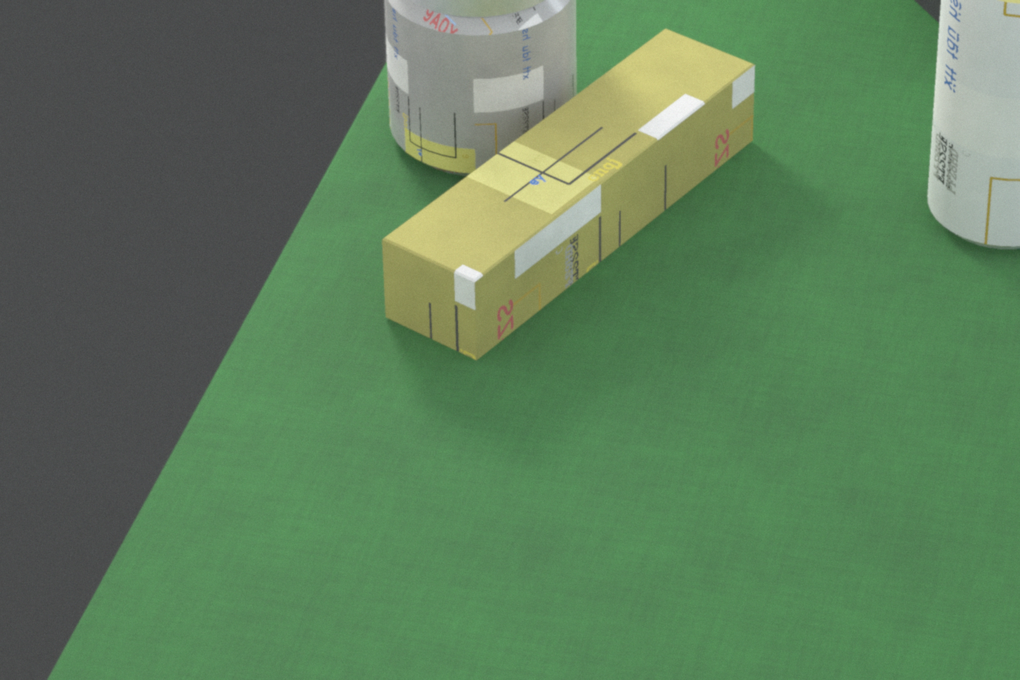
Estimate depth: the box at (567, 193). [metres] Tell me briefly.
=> About 1.45 metres.
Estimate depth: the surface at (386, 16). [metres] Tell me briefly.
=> Roughly 1.51 metres from the viewpoint.
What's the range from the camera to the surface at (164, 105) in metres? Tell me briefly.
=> I'd estimate 3.26 metres.
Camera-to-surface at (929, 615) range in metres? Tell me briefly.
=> The surface at (929, 615) sits about 1.31 metres away.
